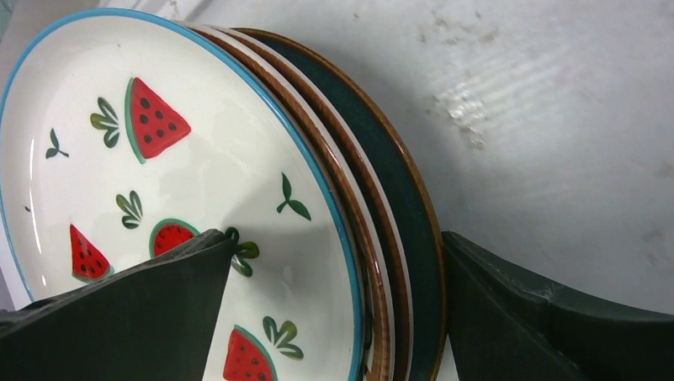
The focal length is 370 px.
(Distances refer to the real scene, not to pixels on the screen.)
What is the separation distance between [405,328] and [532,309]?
4.4cm

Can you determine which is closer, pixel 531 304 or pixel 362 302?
pixel 531 304

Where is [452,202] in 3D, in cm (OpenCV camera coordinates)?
(4.7, 0.5, 14.8)

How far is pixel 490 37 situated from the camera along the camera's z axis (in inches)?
5.06

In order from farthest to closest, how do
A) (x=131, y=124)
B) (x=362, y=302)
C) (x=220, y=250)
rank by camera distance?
(x=131, y=124) > (x=220, y=250) > (x=362, y=302)

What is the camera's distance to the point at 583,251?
0.410 ft

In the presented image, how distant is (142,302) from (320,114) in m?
0.07

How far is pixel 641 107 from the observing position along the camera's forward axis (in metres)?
0.11

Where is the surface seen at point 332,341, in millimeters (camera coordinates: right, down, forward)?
(-1, 53, 128)

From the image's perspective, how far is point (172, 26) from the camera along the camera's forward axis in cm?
11.8

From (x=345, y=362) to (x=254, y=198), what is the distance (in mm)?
66

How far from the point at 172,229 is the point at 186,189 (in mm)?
22

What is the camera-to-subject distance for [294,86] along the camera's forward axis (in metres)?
0.11

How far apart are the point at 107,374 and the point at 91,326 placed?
12mm

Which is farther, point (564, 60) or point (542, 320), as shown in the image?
point (564, 60)

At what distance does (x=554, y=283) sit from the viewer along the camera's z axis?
0.300 feet

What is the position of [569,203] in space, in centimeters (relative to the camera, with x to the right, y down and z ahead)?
(8.0, 0.5, 12.5)

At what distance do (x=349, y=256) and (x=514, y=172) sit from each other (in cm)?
7.1

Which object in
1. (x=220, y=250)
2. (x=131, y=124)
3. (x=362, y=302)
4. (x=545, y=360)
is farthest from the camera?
(x=131, y=124)

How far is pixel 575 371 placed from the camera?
63 millimetres

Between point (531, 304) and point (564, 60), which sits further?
point (564, 60)

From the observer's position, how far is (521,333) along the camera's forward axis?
8.0 centimetres

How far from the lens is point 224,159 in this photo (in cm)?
13.5
